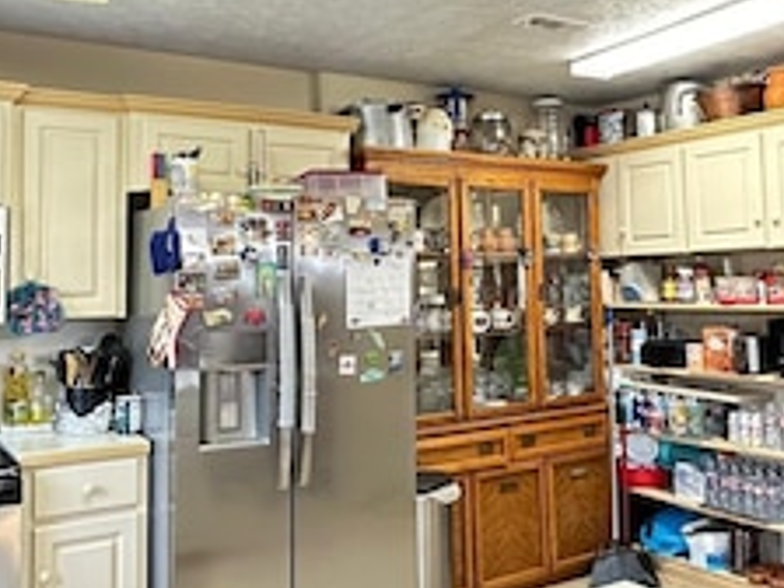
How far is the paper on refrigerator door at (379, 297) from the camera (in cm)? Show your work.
Opposite edges: (379, 257), (379, 329)
Real size ≈ 26.7 cm
Size in pixels = 329 - 257 = 72 px
Focal length ≈ 940 px
Depth = focal length · real size / size in pixels = 940 · 26.7 / 72 = 348.6 cm
